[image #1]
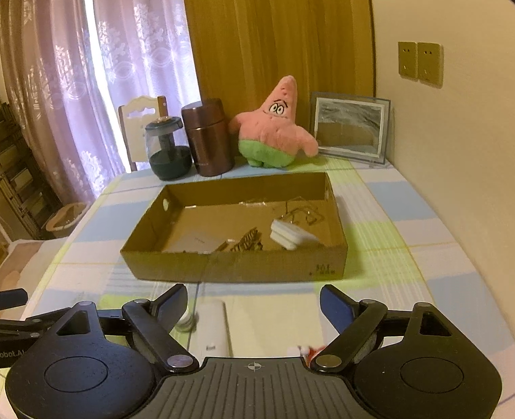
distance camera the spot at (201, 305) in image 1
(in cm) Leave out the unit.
32.2
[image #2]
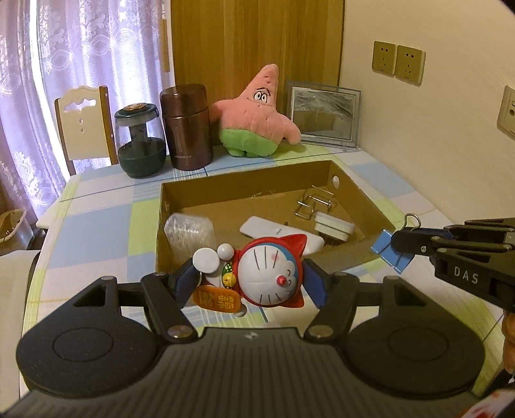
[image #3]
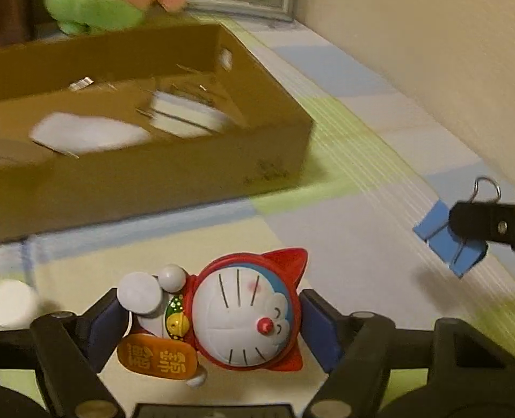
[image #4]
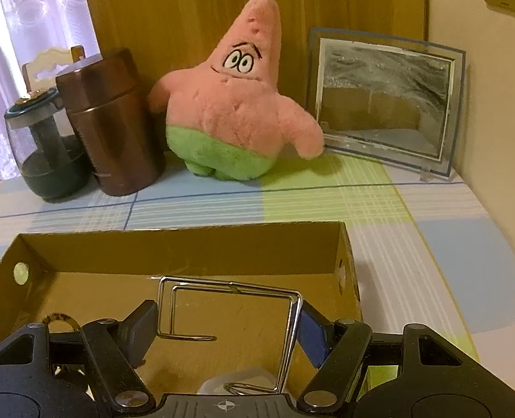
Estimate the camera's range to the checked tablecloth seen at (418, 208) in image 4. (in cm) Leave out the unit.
35.0
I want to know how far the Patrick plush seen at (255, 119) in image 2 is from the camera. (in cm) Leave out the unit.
52.0
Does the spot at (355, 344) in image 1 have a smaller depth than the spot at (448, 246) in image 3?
yes
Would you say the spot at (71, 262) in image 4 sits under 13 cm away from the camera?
no
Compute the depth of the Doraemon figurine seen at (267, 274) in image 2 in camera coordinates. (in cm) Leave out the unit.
12.7
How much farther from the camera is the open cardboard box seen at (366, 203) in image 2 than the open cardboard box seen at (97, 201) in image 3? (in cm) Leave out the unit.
11.9
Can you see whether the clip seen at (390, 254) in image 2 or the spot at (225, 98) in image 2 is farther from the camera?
spot at (225, 98) in image 2
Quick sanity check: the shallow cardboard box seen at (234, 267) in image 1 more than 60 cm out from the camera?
no
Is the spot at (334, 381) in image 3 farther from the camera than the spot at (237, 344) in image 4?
no
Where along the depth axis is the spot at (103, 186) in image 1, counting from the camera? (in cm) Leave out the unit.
168.2
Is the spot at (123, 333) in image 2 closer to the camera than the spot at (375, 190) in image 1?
yes
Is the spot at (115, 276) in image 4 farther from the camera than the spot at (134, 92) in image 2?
no
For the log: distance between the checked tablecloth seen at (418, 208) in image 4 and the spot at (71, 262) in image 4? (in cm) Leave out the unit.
39.9
